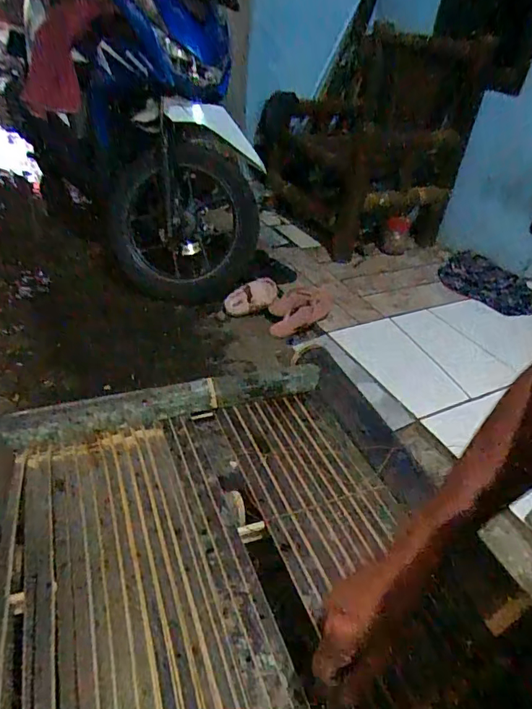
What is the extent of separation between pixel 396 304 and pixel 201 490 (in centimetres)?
122.1

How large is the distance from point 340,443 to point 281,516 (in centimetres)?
15.9

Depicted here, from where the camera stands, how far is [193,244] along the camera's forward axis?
1611mm

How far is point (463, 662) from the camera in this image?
471 millimetres

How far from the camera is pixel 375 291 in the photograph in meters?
1.72

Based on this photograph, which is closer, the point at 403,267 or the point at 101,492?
the point at 101,492

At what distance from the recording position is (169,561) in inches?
21.02

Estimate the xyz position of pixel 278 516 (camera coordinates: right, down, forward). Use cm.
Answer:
(1.5, 19.7, 59.2)

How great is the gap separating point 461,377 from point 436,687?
1.28 meters

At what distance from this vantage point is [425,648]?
1.574 feet

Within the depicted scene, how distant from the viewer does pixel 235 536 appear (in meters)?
0.57

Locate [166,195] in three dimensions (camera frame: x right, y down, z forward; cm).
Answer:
(-28.6, -45.9, 139.8)

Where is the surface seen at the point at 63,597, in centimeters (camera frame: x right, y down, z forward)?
(-20.8, 25.0, 49.8)

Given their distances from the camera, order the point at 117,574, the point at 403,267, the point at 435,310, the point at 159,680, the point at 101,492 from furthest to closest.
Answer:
the point at 403,267
the point at 435,310
the point at 101,492
the point at 117,574
the point at 159,680

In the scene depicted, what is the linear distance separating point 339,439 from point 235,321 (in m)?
0.91

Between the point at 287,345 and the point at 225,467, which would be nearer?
the point at 225,467

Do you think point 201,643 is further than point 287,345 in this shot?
No

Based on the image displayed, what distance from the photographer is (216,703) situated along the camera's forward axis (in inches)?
16.89

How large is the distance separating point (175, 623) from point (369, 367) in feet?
3.91

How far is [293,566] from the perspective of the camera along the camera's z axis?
0.55 meters

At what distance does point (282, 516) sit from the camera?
1.945 feet

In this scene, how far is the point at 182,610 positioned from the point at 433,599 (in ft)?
0.85

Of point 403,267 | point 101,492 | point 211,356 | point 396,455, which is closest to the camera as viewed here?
point 101,492
